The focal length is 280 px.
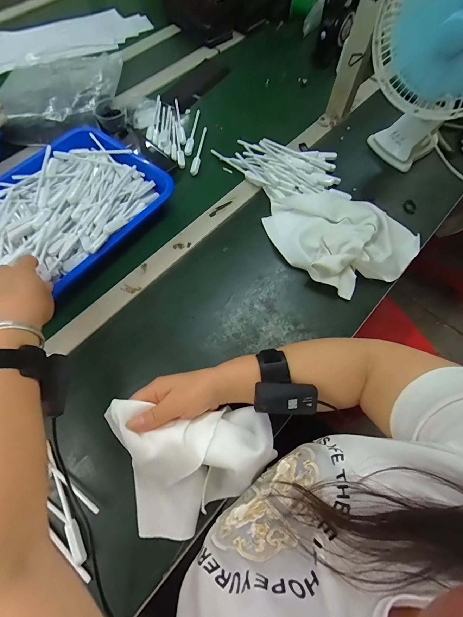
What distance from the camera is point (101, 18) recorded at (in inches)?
32.06

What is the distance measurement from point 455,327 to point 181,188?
1.25m

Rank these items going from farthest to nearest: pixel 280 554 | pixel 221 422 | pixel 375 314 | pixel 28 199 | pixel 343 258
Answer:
pixel 375 314 → pixel 28 199 → pixel 343 258 → pixel 221 422 → pixel 280 554

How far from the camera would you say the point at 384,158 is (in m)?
0.57

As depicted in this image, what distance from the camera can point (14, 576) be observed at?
177 mm

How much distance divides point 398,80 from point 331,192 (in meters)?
0.22

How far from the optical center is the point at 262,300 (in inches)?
17.60

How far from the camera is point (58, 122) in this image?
22.65 inches

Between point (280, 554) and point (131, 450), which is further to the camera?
point (131, 450)

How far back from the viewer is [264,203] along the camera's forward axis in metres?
0.53

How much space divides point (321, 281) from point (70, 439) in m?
0.42

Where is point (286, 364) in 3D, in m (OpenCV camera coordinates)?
(0.067, 0.068, 0.336)

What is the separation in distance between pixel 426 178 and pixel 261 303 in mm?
424

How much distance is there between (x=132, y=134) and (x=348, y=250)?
1.763 ft

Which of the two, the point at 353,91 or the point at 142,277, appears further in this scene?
the point at 353,91

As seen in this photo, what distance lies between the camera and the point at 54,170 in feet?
1.71

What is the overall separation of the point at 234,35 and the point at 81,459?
104.9cm

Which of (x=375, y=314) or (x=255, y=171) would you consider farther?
(x=375, y=314)

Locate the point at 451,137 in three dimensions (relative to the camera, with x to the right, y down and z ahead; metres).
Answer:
(0.468, -0.364, 0.587)

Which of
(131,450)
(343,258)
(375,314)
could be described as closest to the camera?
(131,450)

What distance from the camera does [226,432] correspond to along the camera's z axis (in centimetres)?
32.0

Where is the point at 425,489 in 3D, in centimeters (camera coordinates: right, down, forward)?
(14.5, 13.5, 20.6)

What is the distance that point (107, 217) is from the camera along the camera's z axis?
46.7 cm
